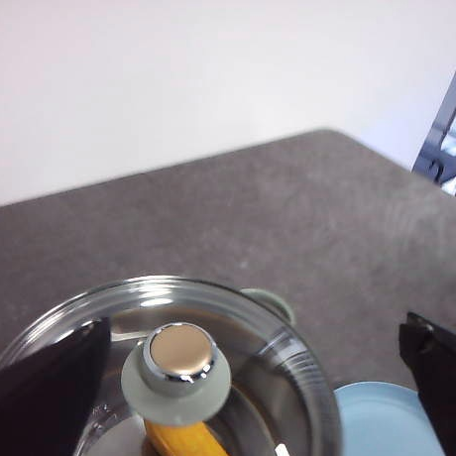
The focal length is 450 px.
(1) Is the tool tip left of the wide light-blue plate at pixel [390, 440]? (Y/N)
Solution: Y
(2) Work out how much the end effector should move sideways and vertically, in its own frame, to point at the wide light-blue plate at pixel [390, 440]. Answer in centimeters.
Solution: right: 13.8 cm, down: 29.1 cm
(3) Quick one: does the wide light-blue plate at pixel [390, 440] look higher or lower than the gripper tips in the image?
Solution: lower
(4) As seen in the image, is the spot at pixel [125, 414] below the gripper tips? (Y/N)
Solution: Y
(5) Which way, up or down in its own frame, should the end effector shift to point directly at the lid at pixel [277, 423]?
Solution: down
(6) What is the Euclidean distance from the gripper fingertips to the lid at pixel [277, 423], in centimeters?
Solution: 29.6 cm
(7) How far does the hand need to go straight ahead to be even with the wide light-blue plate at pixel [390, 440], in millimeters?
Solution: 253 mm
